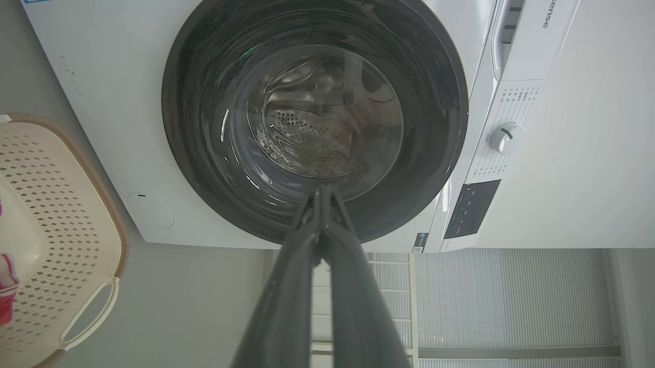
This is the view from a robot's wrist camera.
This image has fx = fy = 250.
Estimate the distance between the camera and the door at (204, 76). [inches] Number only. 14.8
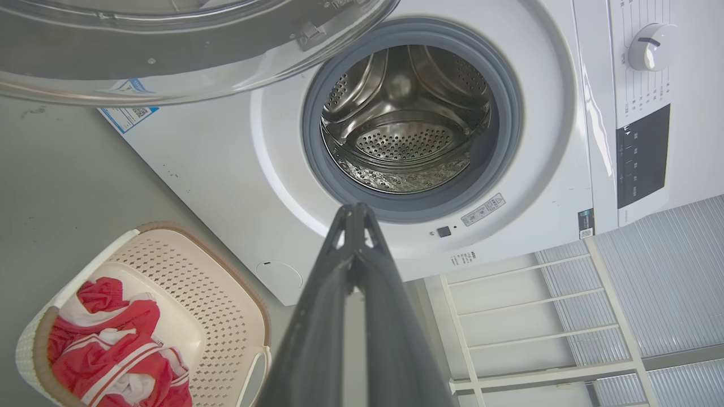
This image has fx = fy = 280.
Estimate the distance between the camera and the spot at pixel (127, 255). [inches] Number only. 16.8
